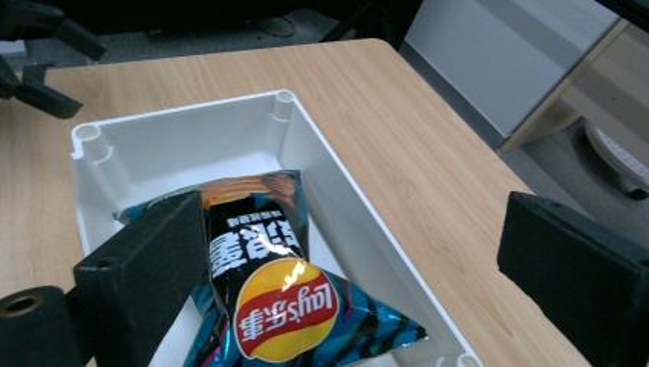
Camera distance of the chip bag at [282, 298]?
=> 180 millimeters
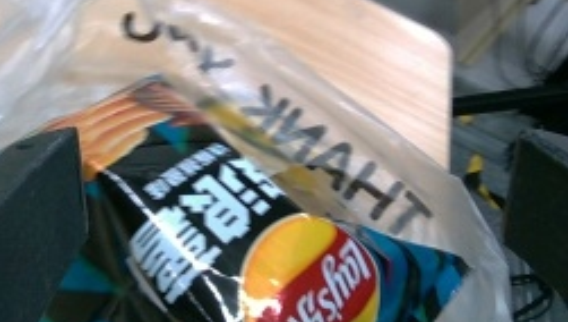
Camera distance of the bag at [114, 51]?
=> 289 millimeters
